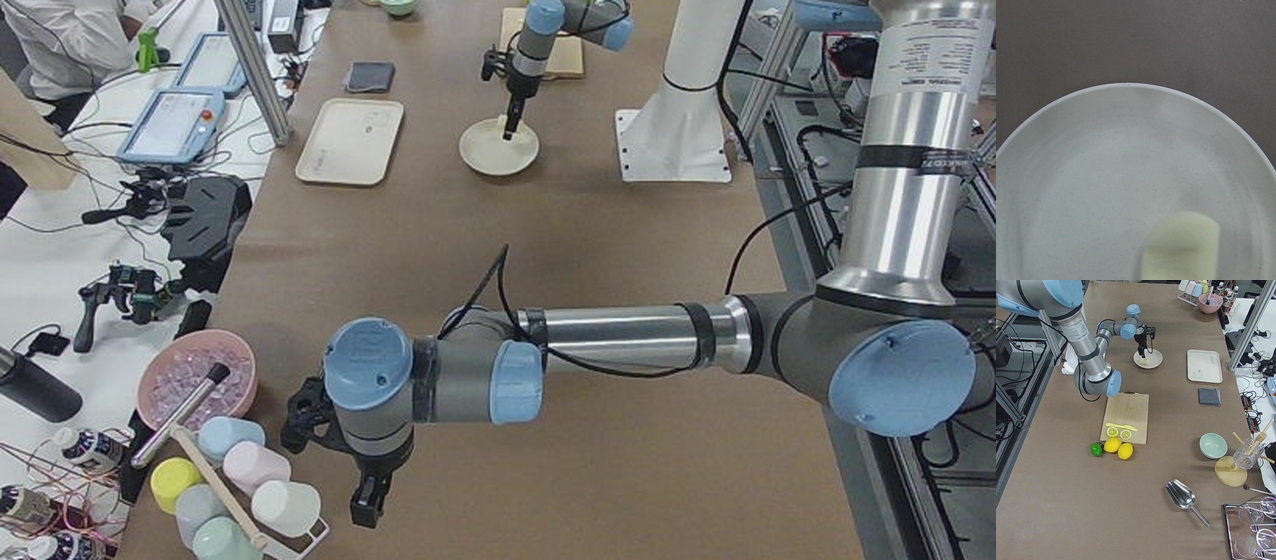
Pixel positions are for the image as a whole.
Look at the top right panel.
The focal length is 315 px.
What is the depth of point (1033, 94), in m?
0.241
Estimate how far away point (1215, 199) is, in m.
0.207
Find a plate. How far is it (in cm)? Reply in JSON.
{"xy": [1097, 161], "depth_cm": 21.9}
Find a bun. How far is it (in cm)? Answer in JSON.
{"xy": [1182, 251], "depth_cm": 20.1}
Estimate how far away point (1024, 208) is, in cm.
21.2
